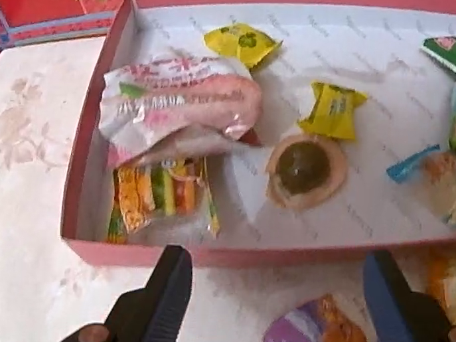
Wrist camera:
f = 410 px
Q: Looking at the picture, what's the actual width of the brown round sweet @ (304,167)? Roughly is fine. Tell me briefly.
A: I'd estimate 3 centimeters.
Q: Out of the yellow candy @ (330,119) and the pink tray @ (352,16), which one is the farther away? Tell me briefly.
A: I think the pink tray.
